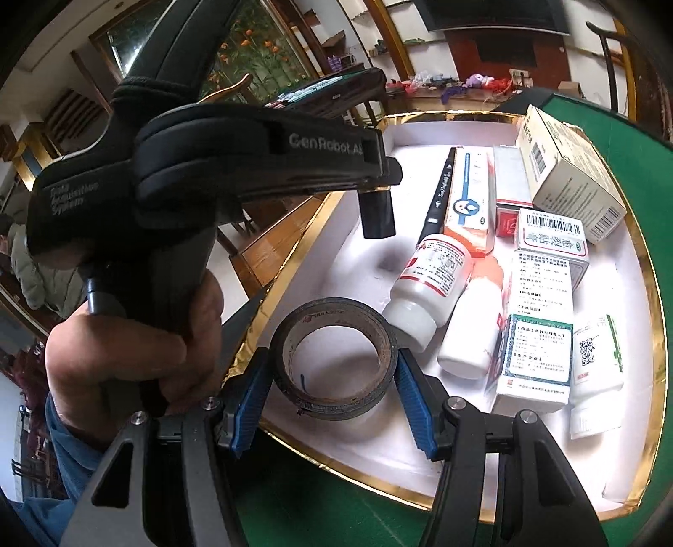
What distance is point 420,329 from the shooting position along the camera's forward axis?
0.11m

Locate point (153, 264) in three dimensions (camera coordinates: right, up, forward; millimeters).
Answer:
(-57, 6, 68)

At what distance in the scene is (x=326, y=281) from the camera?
0.18m

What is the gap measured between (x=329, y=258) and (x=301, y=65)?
3262 millimetres

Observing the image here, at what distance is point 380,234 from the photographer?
0.14m

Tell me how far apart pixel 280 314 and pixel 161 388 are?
87 mm

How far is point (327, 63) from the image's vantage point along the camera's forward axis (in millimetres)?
2233

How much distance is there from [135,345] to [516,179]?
214mm

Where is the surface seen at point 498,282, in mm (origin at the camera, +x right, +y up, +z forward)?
(80, 1, 108)

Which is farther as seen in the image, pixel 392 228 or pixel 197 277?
pixel 392 228

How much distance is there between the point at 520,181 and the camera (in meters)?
0.13

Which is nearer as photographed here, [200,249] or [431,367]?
[200,249]

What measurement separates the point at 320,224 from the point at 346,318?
80mm

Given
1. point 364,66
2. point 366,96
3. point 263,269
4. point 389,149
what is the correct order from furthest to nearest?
point 364,66
point 366,96
point 263,269
point 389,149

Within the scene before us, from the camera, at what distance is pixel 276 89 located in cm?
224.7

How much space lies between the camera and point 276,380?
10.2cm

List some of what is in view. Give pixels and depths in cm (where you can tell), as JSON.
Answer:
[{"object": "large cream box", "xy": [568, 176]}, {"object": "black marker", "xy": [440, 193], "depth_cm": 16.2}, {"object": "shallow white tray", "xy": [319, 269], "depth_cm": 17.7}]

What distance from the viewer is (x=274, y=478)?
11.5 centimetres
